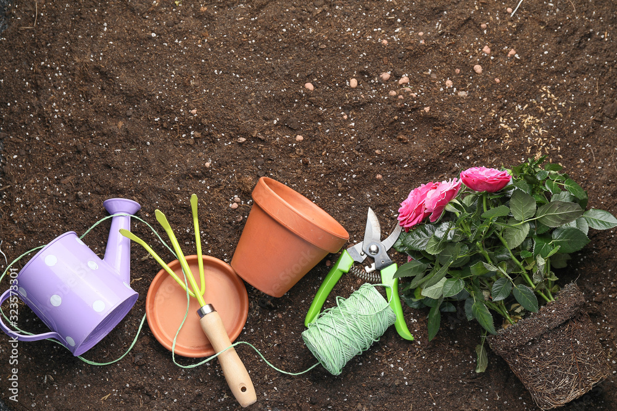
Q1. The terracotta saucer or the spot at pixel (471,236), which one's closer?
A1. the spot at pixel (471,236)

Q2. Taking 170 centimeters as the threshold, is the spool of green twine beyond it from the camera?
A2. no

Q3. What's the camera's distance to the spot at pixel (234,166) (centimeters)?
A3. approximately 80.8 centimeters

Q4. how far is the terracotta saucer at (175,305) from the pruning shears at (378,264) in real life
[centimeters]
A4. approximately 30.5 centimeters

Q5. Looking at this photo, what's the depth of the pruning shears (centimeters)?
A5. approximately 77.7 centimeters

